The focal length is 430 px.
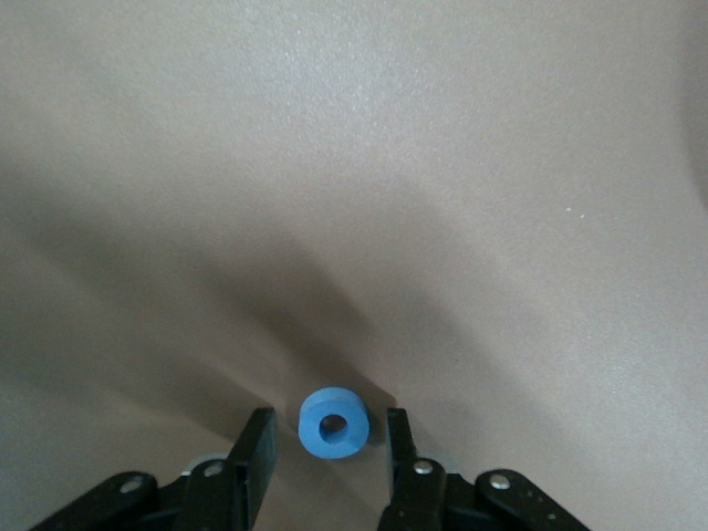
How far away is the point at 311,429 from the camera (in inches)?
5.84

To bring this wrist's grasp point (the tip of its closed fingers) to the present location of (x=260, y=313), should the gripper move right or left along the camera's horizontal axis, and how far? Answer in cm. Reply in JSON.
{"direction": "left", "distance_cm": 2.2}

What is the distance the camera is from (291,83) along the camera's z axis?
0.420 ft

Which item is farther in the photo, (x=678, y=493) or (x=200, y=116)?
(x=678, y=493)

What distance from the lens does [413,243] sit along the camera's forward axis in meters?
0.142

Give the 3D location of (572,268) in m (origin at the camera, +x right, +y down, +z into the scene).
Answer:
(0.074, -0.001, 0.146)

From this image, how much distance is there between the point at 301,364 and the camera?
5.89 inches

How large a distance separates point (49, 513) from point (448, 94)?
0.672ft

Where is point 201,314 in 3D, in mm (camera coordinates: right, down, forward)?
(-52, 15, 144)

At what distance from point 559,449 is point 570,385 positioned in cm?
2.7

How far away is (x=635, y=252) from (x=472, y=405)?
0.255 ft

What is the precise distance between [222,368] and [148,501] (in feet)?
0.162

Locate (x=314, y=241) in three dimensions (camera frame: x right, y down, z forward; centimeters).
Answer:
(-1.4, -0.9, 14.0)

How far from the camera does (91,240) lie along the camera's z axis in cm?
13.6

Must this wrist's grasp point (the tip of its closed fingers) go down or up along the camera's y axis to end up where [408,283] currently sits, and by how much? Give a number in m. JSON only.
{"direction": "up", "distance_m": 0.058}

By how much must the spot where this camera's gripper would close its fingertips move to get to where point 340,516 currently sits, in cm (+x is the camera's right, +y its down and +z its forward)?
(0.4, 3.3, 0.1)

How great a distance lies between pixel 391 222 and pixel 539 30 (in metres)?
0.073

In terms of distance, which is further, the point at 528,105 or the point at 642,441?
the point at 642,441

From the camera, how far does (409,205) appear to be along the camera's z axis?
5.46 inches

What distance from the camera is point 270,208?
13.7 centimetres

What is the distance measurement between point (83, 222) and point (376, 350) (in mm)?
104

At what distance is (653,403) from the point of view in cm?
16.0

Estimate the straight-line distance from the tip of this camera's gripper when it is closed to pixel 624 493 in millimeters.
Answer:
120

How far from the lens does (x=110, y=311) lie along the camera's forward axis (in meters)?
0.142
